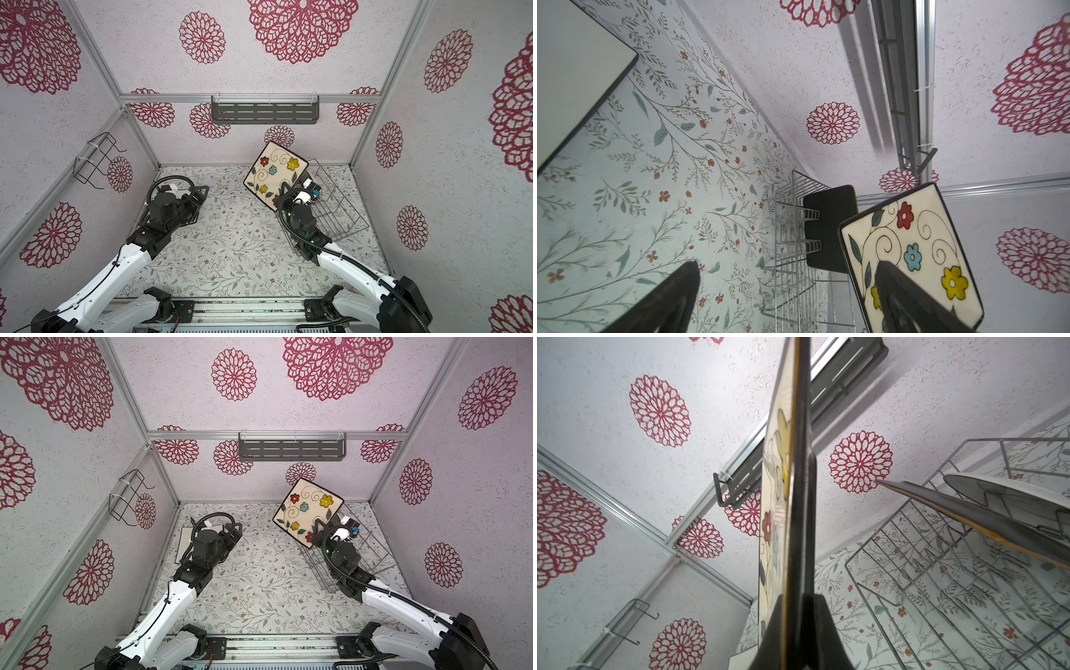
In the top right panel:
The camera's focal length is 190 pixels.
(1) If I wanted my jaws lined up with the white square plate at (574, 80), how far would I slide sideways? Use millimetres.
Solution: left by 232 mm
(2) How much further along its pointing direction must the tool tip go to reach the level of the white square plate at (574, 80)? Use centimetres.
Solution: ~16.4 cm
